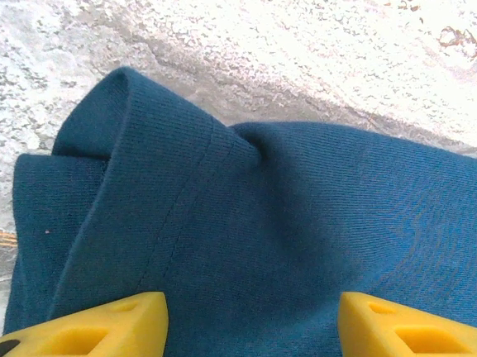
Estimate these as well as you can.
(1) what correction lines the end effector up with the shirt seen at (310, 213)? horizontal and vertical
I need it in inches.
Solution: Right: 1 inch and up: 1 inch.
